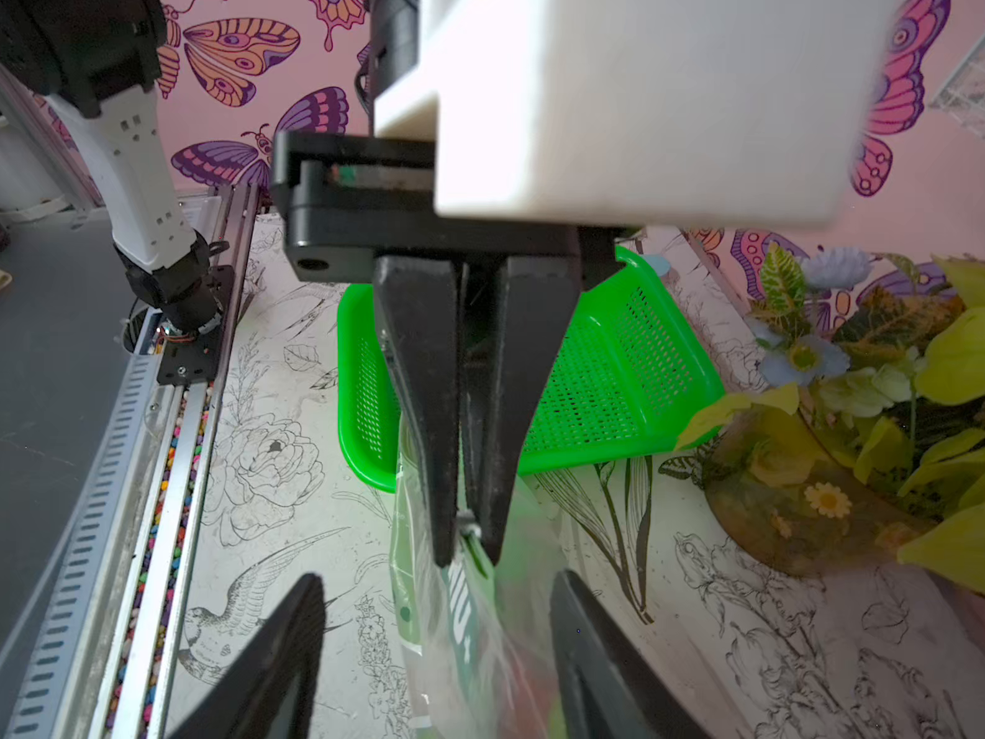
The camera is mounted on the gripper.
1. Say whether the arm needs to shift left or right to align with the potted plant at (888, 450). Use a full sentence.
Horizontally, the potted plant at (888, 450) is offset from the gripper to the right.
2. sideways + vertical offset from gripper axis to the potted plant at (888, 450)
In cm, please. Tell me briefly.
Go 31.5 cm right and 9.6 cm down.
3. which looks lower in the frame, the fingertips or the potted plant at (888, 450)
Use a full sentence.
The fingertips are lower in the frame.
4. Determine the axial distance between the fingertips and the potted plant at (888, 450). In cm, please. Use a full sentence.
To be level with the potted plant at (888, 450), the gripper must still advance 17.6 cm.
